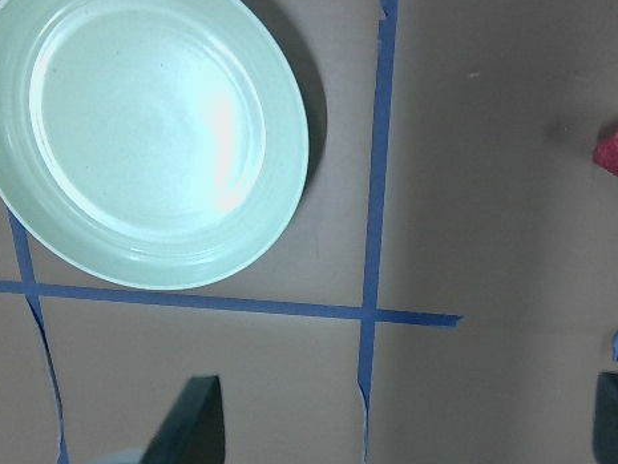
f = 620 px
* **the spot at (36, 428) range from camera (cm):** 50.4
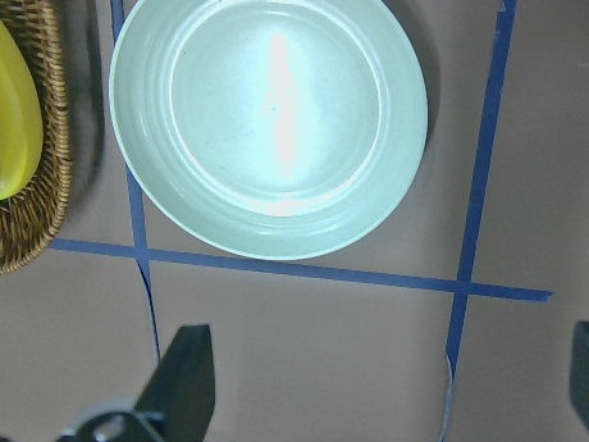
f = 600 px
* **the spot at (250, 264) range from camera (cm):** 44.4
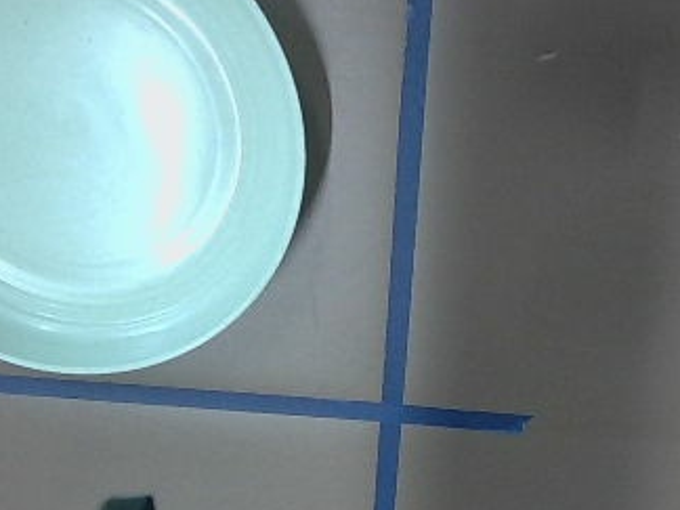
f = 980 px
* **the spot at (414, 206) range from camera (cm):** 40.6
